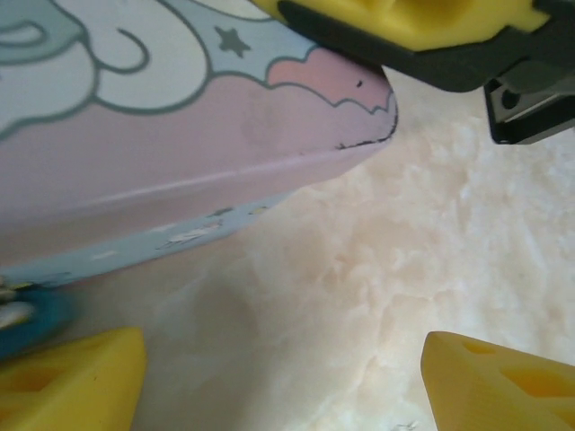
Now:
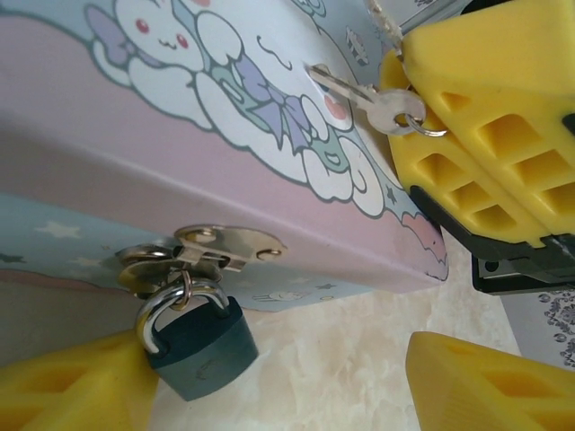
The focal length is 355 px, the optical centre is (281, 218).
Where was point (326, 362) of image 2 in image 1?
[301, 269]
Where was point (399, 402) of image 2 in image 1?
[422, 292]
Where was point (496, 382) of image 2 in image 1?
on the gripper
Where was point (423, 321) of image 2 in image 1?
[455, 191]
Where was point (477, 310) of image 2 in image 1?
[543, 162]
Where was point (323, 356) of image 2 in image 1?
[296, 262]
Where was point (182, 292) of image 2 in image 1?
moved
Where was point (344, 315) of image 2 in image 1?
[325, 209]
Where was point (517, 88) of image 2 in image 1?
out of view
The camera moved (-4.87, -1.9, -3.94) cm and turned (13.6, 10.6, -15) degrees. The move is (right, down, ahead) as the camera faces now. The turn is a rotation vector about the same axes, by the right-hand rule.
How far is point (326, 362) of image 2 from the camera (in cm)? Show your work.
In image 1: (301, 269)
Lens distortion: small
With the camera's turn undone = (301, 269) rotated by (-13.6, -10.6, 15) degrees = (208, 355)
Disparity in x = 208 - 326 = -118 px
Pixels from centre = 208 - 281 = -73 px
Depth = (focal length * move right - pixels from centre * move ahead) / disparity = (355 * (-4.87) - (-73) * (-3.94)) / (-118) = (-1728.85 - 287.62) / (-118) = -2016.47 / (-118) = 17.1 cm
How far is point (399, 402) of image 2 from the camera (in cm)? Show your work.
In image 1: (422, 292)
Lens distortion: small
With the camera's turn undone = (422, 292) rotated by (-13.6, -10.6, 15) degrees = (324, 407)
Disparity in x = 324 - 399 = -75 px
Pixels from centre = 324 - 281 = 43 px
Depth = (focal length * move right - pixels from centre * move ahead) / disparity = (355 * (-4.87) - 43 * (-3.94)) / (-75) = (-1728.85 - (-169.42)) / (-75) = -1559.43 / (-75) = 20.8 cm
